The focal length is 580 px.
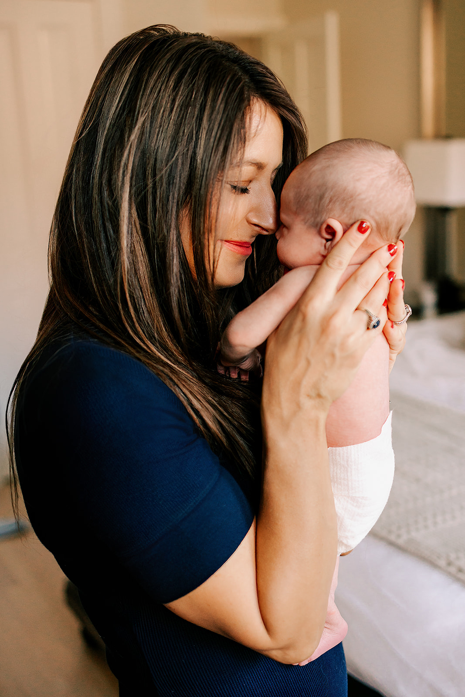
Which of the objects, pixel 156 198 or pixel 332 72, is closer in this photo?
pixel 156 198

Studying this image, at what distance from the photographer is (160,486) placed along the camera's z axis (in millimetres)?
613

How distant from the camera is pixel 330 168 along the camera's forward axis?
0.96 meters

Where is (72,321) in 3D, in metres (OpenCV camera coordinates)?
(-0.21, -0.04, 0.76)

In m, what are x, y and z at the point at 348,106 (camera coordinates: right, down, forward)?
(0.83, -1.73, 4.17)

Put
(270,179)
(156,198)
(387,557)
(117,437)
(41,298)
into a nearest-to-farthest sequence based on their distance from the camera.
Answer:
(117,437) < (156,198) < (270,179) < (387,557) < (41,298)

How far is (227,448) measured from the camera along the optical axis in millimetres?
798

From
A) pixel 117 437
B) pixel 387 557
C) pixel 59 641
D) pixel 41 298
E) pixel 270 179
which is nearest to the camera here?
pixel 117 437

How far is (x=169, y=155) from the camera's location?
77 cm

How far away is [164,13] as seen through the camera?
11.0 ft

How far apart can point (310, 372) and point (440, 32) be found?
352 cm

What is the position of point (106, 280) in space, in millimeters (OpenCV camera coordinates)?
(-171, -91, 788)

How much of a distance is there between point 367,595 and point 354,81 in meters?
3.70

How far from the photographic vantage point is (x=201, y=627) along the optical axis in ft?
2.45

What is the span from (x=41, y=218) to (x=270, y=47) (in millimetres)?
2302

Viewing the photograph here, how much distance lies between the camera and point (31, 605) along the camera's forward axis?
230 cm

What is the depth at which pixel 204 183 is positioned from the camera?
31.0 inches

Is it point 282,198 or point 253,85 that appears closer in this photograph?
point 253,85

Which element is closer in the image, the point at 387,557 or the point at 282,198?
the point at 282,198

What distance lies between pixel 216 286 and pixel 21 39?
8.75 ft

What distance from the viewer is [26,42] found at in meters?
2.95

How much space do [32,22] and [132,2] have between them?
61cm

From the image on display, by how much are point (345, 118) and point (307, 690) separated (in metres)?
4.09
